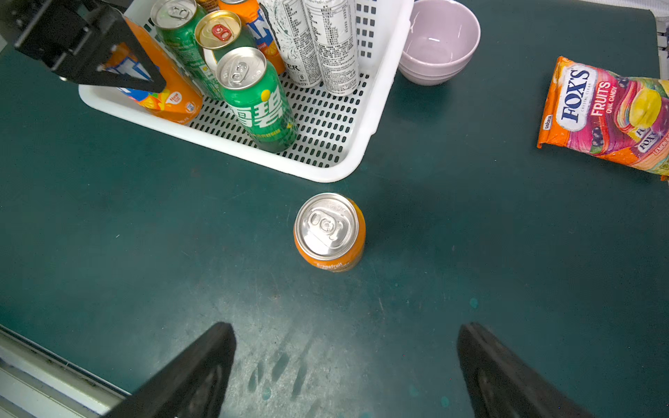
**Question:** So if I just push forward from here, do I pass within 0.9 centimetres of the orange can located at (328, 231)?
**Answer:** No

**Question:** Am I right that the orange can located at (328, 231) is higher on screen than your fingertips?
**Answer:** Yes

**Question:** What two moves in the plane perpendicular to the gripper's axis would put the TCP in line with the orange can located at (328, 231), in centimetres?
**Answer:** 1.2 centimetres left, 2.0 centimetres down

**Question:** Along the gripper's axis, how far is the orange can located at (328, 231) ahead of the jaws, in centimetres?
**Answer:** 10.6 centimetres

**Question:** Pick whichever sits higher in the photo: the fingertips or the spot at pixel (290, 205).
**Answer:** The spot at pixel (290, 205)

